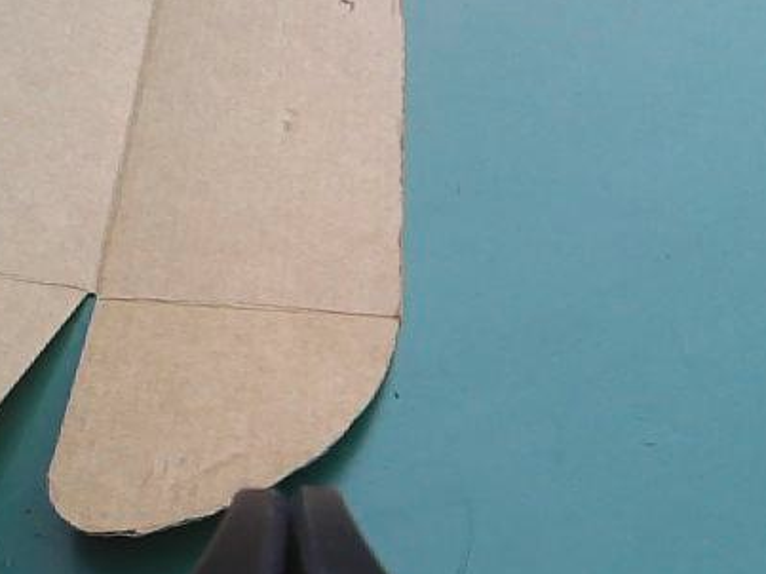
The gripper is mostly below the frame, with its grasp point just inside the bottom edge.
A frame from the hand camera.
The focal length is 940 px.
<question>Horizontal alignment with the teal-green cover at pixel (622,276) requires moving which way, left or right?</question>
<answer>Right.</answer>
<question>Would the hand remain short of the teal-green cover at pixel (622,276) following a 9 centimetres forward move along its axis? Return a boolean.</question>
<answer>True</answer>
